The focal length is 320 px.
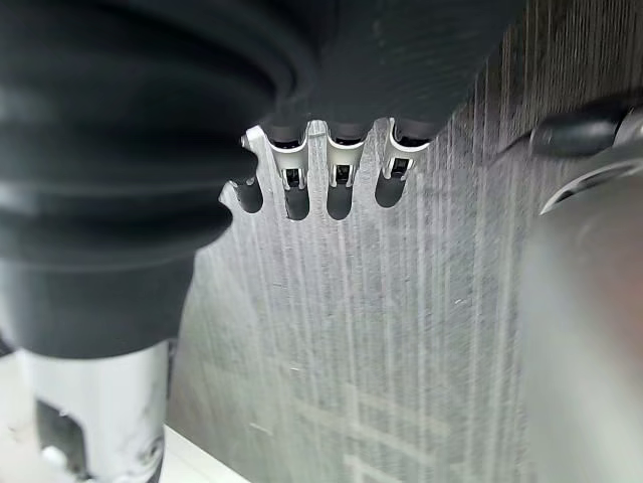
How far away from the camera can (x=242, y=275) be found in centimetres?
106.0

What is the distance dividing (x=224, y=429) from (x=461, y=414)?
3.653 ft

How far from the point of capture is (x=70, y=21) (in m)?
0.038

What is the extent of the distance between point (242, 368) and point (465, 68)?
1.265 m

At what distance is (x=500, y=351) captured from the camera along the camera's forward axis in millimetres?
649

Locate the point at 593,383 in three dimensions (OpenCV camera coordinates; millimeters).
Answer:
(129, 56, 142)

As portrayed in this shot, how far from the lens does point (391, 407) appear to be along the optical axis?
85.2 centimetres

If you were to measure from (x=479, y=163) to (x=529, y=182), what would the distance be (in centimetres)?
8.7

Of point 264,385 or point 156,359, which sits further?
point 264,385

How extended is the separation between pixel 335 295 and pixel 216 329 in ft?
2.020

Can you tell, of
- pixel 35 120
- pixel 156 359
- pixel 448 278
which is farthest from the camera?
pixel 448 278

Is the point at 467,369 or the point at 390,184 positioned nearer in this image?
the point at 390,184

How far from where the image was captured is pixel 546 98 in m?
0.494

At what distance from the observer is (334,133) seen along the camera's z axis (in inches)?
4.87

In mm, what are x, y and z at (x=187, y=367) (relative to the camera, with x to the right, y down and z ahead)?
(-566, 516, 1497)

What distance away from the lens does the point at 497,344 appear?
2.125ft

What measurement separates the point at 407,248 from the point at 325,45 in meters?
0.672

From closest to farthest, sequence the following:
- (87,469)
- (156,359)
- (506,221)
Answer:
(156,359) < (87,469) < (506,221)

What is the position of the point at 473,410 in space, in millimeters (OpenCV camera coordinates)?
(378, 342, 718)

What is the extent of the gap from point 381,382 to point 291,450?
1.870 feet

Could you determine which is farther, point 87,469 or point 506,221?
point 506,221

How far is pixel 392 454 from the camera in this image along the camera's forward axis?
2.938 ft

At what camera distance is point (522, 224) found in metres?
0.563
